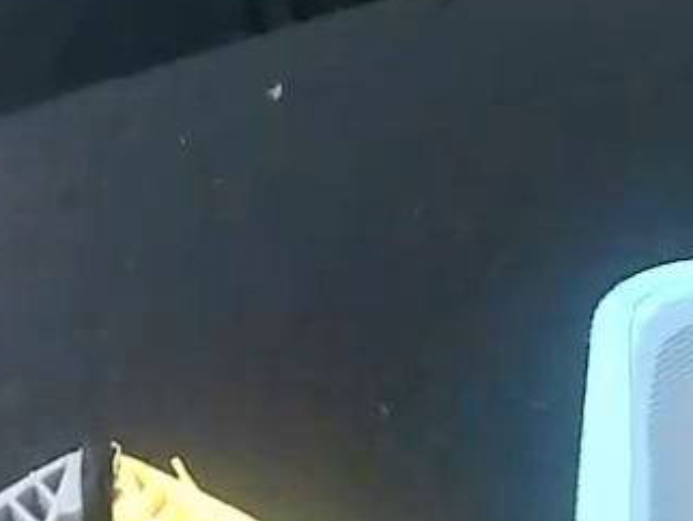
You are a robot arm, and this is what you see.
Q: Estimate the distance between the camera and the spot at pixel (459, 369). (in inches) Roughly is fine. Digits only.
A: 11
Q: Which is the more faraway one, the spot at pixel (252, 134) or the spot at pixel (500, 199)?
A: spot at pixel (252, 134)
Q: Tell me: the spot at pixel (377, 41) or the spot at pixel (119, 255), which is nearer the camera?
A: spot at pixel (119, 255)
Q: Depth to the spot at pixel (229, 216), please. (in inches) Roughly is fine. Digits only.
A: 15
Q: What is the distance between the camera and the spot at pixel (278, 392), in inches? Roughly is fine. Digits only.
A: 12
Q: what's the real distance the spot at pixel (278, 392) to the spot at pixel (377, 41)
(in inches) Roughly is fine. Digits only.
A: 8
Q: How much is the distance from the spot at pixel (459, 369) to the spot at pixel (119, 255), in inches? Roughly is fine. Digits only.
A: 6
